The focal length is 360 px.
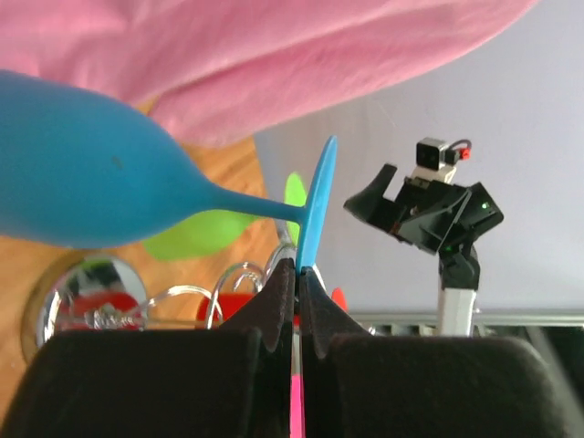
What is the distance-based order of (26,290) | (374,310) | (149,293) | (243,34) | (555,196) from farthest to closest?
(374,310) > (555,196) > (149,293) > (26,290) > (243,34)

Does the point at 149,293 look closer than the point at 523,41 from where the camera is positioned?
Yes

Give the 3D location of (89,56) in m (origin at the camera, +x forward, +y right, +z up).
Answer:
(0.256, -0.151, 0.121)

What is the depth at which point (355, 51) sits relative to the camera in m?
0.28

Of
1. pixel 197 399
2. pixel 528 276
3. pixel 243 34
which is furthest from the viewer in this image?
pixel 528 276

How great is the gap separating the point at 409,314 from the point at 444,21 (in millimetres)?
898

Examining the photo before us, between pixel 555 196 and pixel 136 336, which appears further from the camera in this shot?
pixel 555 196

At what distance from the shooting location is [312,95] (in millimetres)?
309

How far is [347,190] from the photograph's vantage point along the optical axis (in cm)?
92.3

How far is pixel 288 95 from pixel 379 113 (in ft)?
1.86

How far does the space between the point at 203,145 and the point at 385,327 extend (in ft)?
2.78

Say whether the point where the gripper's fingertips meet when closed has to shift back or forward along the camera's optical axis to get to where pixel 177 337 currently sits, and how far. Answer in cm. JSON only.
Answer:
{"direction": "back", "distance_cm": 11.5}

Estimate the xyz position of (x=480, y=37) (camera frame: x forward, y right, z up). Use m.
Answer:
(0.268, 0.139, 0.140)

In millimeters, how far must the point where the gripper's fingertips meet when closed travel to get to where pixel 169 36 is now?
203

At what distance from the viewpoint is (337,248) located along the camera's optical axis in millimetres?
1008

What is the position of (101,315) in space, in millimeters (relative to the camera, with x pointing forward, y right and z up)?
(381, -212, -100)

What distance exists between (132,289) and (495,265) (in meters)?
0.84

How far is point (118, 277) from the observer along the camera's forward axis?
0.41 metres

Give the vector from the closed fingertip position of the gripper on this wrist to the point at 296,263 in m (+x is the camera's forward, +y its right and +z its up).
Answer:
(-0.019, 0.000, 0.004)

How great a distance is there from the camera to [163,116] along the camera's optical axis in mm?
311

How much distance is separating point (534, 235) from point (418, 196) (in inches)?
19.51

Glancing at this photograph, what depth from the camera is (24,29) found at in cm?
21.4

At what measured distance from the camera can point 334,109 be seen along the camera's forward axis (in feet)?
2.77

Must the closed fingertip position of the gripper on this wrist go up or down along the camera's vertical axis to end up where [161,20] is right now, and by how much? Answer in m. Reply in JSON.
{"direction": "up", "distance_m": 0.159}

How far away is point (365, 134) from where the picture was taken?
85.0 cm

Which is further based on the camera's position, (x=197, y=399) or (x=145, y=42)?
(x=145, y=42)

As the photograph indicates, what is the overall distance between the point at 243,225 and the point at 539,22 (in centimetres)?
71.1
